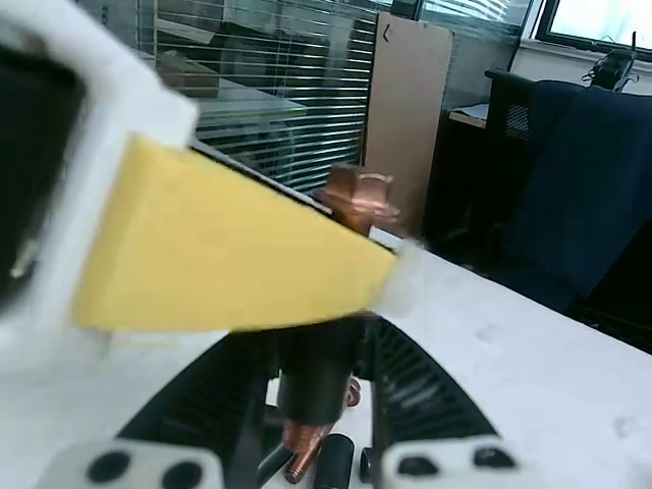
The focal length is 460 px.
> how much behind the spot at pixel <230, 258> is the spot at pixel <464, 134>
Subtracting the depth of the spot at pixel <230, 258> from that of the spot at pixel <464, 134> gives 144 cm.
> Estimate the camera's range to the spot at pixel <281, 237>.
Looking through the camera, the spot at pixel <281, 237> is about 8 cm away.
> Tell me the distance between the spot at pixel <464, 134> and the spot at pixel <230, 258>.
The distance of the spot at pixel <464, 134> from the spot at pixel <230, 258> is about 154 cm.
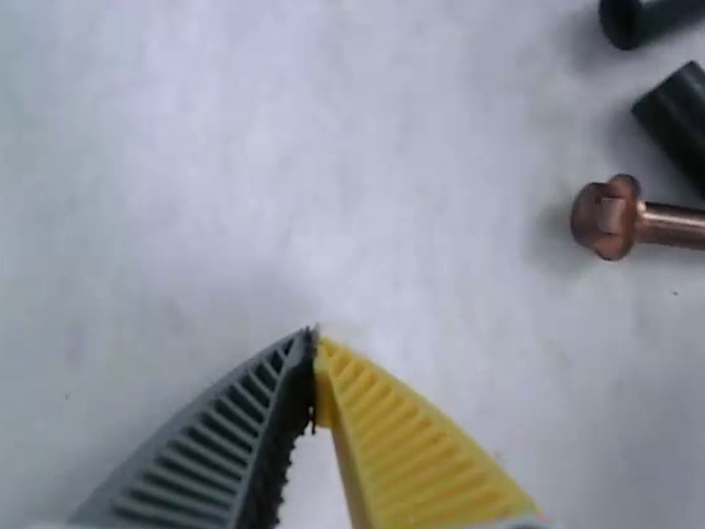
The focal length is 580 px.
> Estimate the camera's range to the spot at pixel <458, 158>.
Looking through the camera, the spot at pixel <458, 158> is about 15 cm away.
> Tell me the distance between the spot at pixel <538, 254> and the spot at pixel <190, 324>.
The distance of the spot at pixel <538, 254> from the spot at pixel <190, 324> is about 9 cm.
